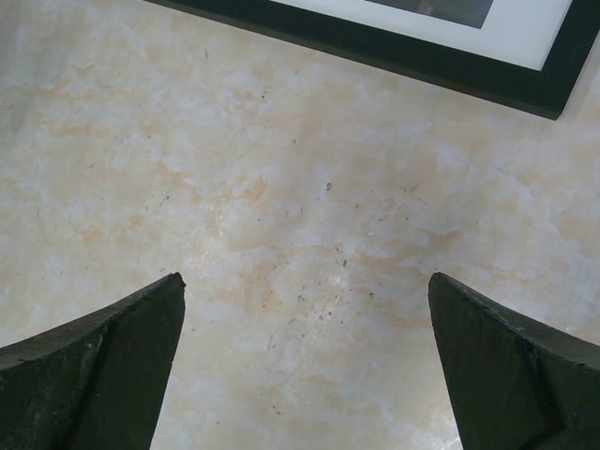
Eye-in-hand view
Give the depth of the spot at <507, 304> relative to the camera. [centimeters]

Looks like 24.9 cm.

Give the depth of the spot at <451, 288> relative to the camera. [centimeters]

Looks like 12.5 cm.

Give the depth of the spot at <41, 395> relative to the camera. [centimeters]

Looks like 7.2 cm.

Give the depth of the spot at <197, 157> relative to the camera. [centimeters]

Looks like 33.3 cm.

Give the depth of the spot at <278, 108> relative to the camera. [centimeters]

Looks like 31.3 cm.

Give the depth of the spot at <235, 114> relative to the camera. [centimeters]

Looks like 32.5 cm.

